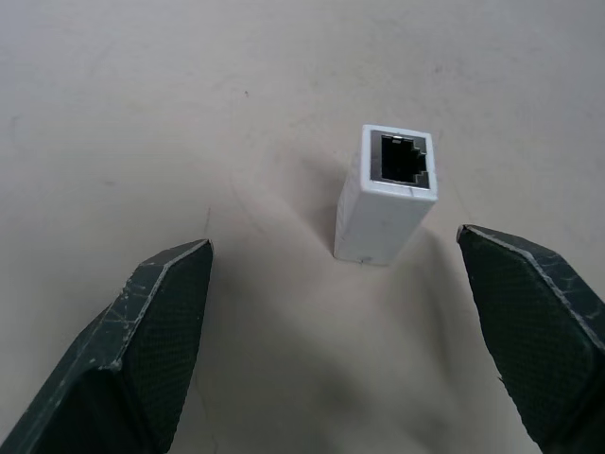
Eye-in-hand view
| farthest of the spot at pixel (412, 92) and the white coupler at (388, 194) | spot at pixel (412, 92) |
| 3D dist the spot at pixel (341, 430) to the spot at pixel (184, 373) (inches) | 1.5 |
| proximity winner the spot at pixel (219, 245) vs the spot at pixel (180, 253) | spot at pixel (180, 253) |
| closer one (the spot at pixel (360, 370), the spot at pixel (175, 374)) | spot at pixel (175, 374) |
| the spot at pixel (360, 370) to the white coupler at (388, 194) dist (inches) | 1.7 |
